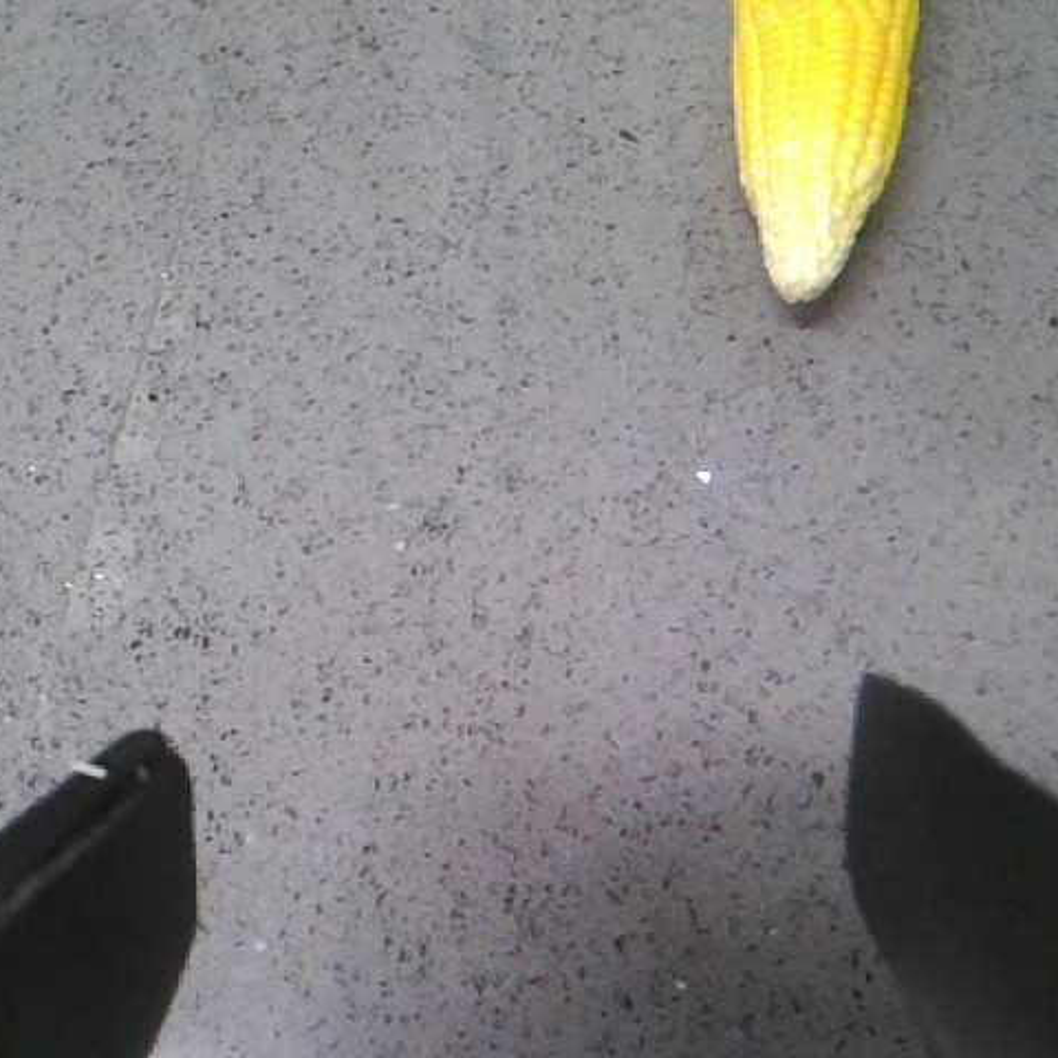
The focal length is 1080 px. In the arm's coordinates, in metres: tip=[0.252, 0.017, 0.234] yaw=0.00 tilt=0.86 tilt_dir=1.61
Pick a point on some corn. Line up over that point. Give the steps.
Corn: pixel (818, 65)
Spot straight below the gripper: (564, 943)
Gap right in the image ~ 0.073 m
Gap up in the image ~ 0.201 m
Image right, in the arm's axes = (cos(yaw), sin(yaw)) = (cos(0.00), sin(0.00)) = (1.000, 0.000)
Image up, in the arm's axes = (-sin(yaw), cos(yaw)) = (0.000, 1.000)
Move = gap right * image right + gap up * image up = 0.073 * (1.000, 0.000) + 0.201 * (0.000, 1.000) = (0.073, 0.201) m
Target = tip + move = (0.252, 0.017) + (0.073, 0.201) = (0.325, 0.218) m
Length of the move = sqrt(0.073**2 + 0.201**2) = 0.214 m
Lined up already (within 0.02 m)? 0.214 >= 0.02, so no
